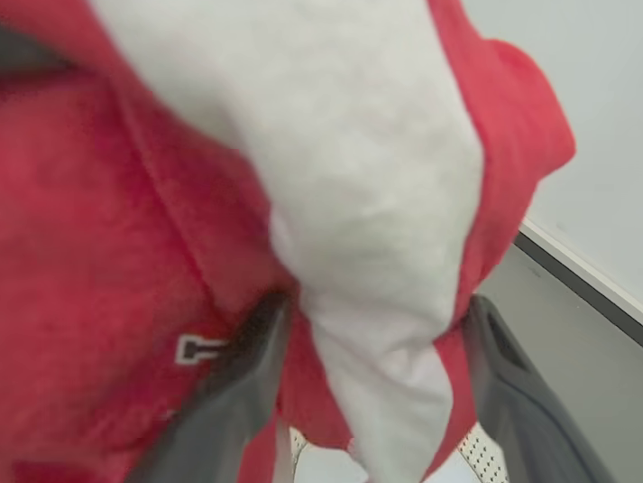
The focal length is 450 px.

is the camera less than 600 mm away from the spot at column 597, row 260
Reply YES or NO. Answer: NO
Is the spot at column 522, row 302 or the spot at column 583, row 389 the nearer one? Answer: The spot at column 583, row 389
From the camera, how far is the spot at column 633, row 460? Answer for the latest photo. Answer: 533 mm
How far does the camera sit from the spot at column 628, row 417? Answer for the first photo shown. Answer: 582 mm
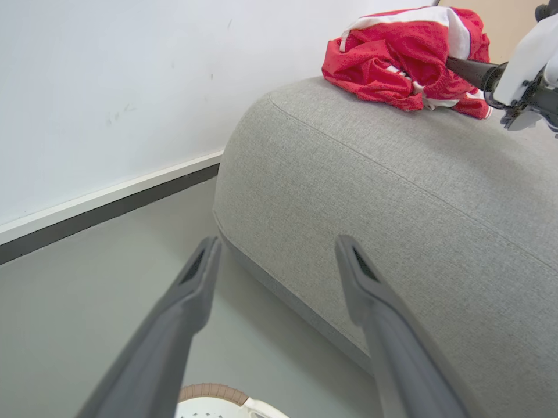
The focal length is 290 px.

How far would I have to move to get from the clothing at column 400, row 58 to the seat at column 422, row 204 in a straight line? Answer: 195 mm
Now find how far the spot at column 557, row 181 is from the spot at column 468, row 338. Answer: 211 mm
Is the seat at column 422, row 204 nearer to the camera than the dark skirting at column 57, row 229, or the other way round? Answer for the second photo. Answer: The seat
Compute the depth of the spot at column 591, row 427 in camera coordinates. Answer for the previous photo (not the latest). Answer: 582 mm
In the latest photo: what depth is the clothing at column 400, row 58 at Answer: 359 mm
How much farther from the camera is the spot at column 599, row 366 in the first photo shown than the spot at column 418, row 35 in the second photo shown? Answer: 322 mm
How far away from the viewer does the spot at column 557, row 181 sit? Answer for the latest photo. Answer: 322 mm
